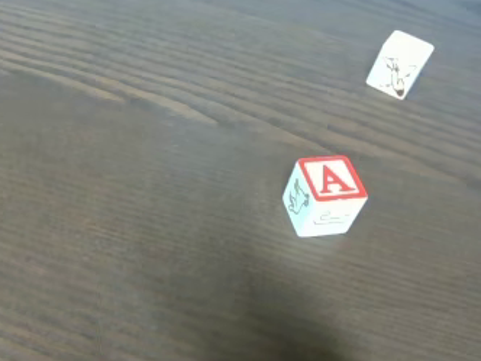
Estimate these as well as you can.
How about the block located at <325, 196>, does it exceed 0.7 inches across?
yes
